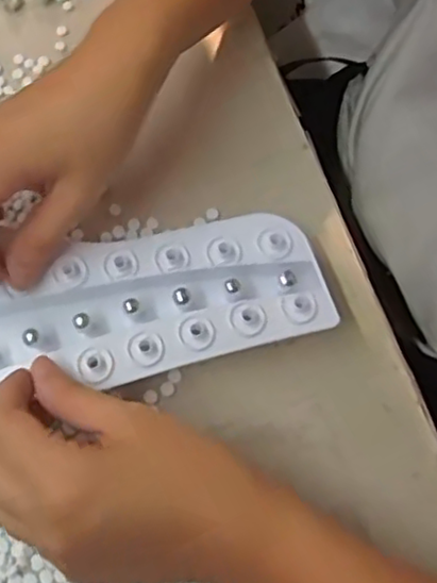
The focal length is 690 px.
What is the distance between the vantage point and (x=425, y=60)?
360 millimetres

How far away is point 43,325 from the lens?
38.0 cm

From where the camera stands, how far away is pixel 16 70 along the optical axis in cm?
42.8

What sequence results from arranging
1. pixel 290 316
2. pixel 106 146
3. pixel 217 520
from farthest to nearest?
pixel 290 316 > pixel 106 146 > pixel 217 520

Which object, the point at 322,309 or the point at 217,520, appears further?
the point at 322,309

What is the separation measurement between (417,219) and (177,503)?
0.698 ft

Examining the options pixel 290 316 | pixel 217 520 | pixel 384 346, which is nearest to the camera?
pixel 217 520

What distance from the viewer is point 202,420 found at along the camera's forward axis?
38.5cm

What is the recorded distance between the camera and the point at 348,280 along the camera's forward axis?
41.2 cm

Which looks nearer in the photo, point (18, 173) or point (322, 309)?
point (18, 173)

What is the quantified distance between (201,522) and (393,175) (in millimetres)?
228

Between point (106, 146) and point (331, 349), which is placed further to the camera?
point (331, 349)

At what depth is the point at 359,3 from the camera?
2.161 ft

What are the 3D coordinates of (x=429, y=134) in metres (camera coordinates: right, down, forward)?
(0.112, -0.085, 0.380)

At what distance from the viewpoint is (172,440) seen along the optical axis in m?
0.305

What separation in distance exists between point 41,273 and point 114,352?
5.6cm

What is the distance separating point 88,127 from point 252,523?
0.190 metres

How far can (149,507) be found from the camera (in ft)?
0.936

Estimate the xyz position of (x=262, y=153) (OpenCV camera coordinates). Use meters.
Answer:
(0.027, -0.087, 0.436)

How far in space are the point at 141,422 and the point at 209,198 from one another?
6.84 inches

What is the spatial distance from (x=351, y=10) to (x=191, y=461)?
517 millimetres

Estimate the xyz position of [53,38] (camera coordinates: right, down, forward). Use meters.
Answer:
(-0.109, -0.167, 0.437)

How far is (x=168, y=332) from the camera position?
362mm
